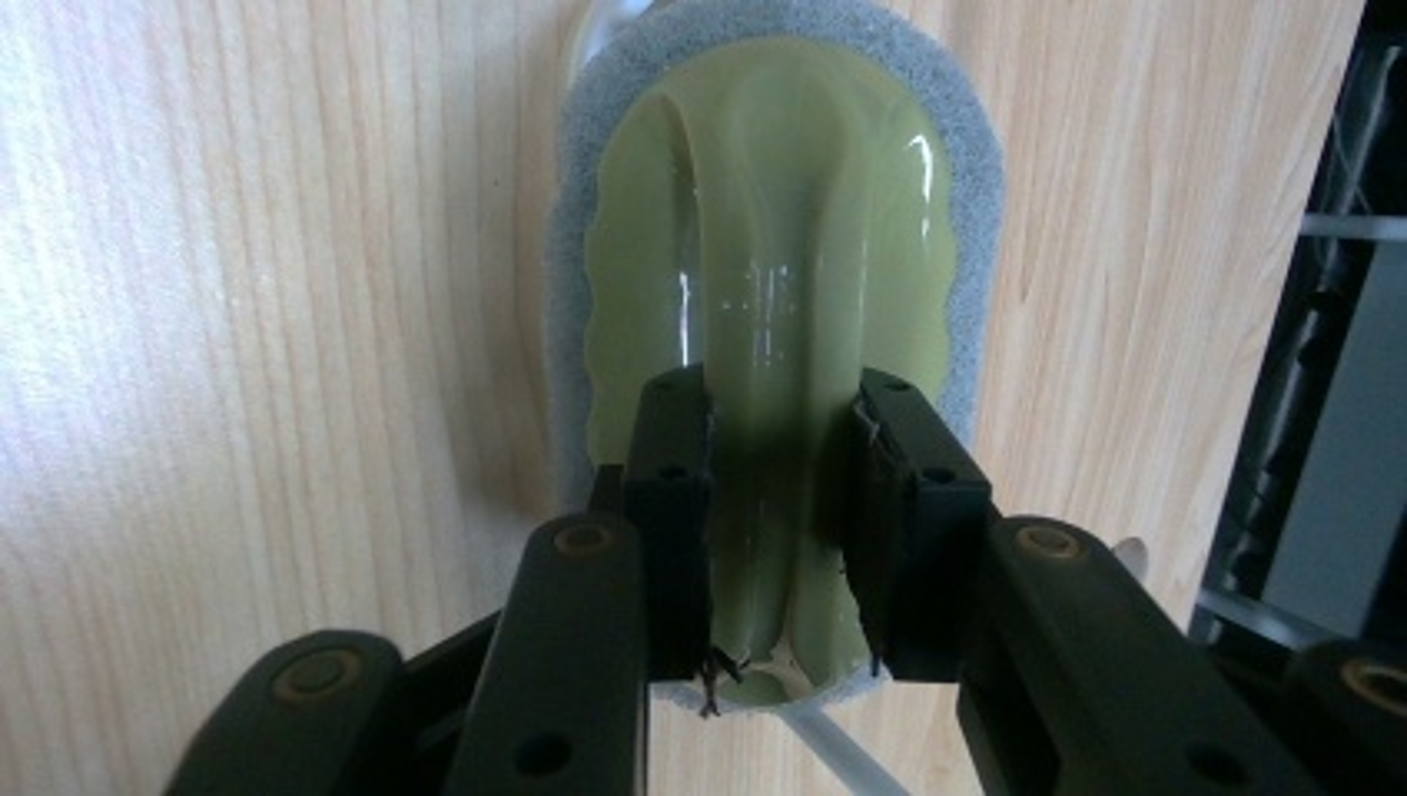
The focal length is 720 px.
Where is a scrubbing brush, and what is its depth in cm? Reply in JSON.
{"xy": [778, 210], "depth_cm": 8.9}
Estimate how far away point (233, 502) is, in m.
0.143
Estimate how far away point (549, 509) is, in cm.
17.8
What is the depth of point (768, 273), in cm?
9.0
